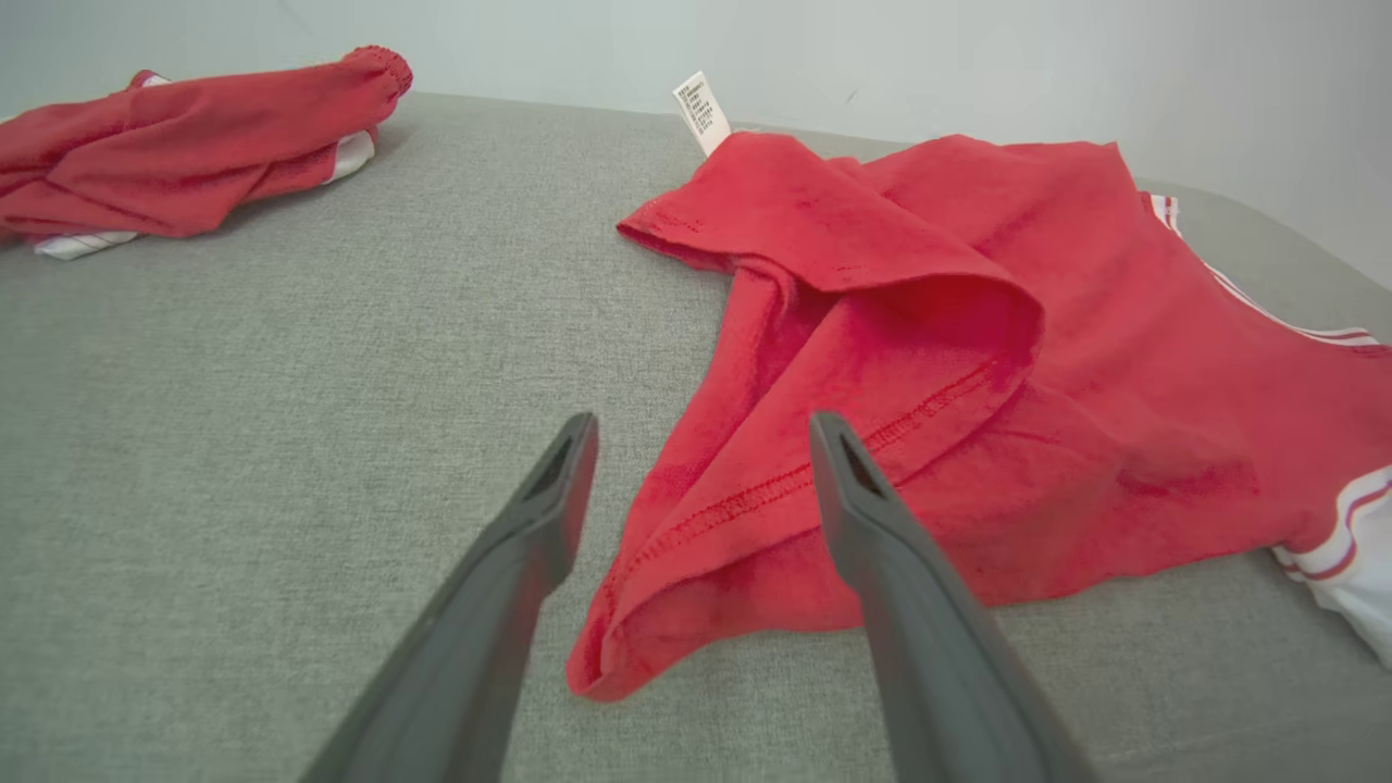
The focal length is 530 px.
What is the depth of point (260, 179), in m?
0.219
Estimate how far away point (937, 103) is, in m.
0.581
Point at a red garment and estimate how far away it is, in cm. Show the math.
Pixel: (143, 161)
Edge pixels: (197, 80), (214, 227)
Size in pixels = sqrt((214 - 197)**2 + (227 - 80)**2) = 148 px
Physical size ~ 5.5 cm
Distance from the camera = focal length * physical size / size in pixels = 530 * 5.5 / 148 = 19.7 cm
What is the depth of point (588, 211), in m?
0.255
